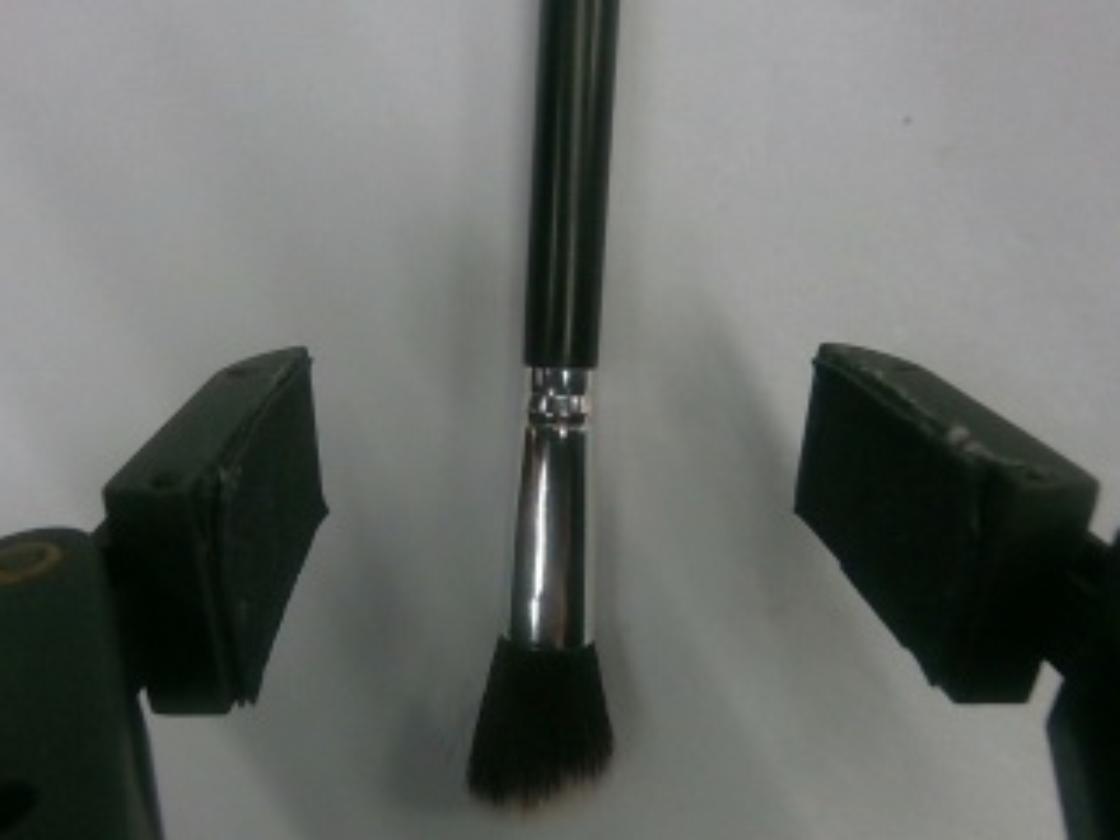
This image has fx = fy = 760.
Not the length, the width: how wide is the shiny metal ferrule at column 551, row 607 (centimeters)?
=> 1 centimeter
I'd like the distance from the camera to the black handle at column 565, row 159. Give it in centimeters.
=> 11 centimeters
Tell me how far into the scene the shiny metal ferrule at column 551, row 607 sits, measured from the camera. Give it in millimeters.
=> 121 millimeters
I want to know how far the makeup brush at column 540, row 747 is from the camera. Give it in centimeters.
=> 12 centimeters
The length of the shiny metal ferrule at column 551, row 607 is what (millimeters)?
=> 44 millimeters
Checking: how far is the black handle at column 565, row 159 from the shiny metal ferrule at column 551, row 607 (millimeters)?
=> 69 millimeters
